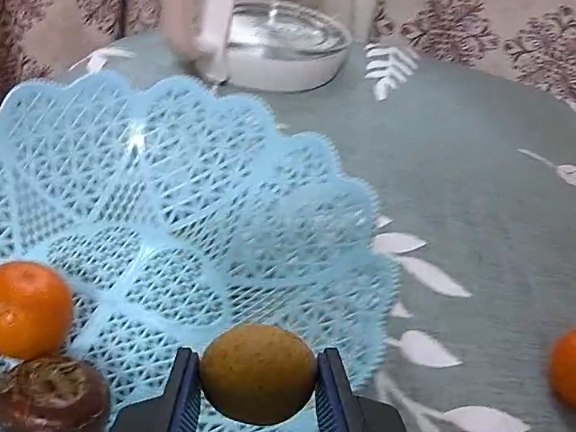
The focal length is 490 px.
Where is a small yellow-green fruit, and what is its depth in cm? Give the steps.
Location: (257, 372)
Endpoints: (252, 424), (263, 325)
Apparent size = sqrt((263 - 252)^2 + (424 - 325)^2) = 100 px
Real size: about 2.5 cm
Depth = focal length * real size / apparent size = 490 * 2.5 / 100 = 12.2 cm
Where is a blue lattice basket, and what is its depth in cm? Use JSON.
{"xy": [186, 220], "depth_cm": 24.7}
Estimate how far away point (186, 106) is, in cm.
24.9
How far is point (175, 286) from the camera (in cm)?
22.1
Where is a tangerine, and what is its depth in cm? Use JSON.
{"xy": [21, 299], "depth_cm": 16.3}
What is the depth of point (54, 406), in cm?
14.1
